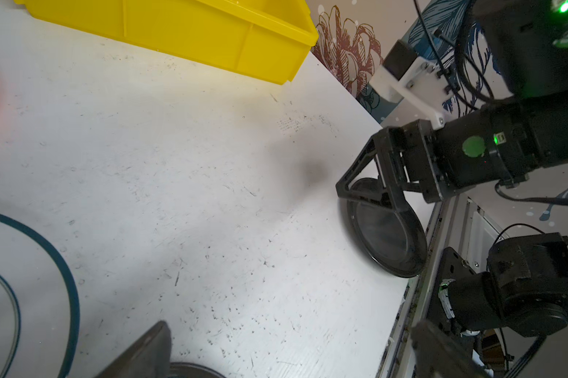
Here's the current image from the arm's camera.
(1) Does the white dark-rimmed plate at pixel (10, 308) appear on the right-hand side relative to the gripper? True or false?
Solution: False.
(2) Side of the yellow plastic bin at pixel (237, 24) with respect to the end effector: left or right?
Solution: Left.
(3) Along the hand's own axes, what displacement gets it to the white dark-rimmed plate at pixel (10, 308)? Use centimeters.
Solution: Left: 18.6 centimeters, down: 5.1 centimeters, forward: 5.1 centimeters.
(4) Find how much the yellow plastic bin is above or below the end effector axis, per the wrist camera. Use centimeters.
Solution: Up: 12.6 centimeters.
